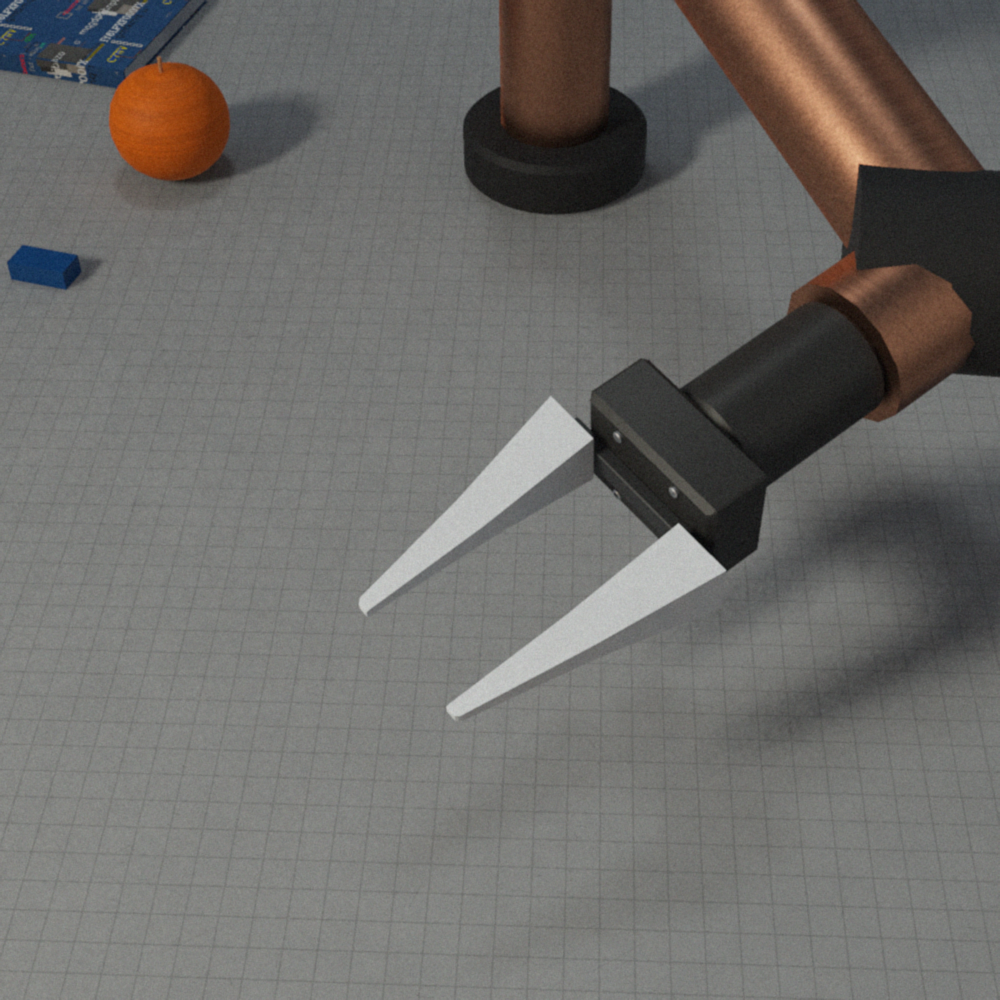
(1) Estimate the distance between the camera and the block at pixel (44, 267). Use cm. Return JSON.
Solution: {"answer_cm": 99.8}
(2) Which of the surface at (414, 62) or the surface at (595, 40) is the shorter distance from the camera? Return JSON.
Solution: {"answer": "surface at (595, 40)"}
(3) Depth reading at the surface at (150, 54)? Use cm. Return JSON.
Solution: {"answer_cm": 119.8}
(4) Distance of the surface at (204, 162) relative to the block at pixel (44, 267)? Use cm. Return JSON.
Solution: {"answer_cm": 13.0}
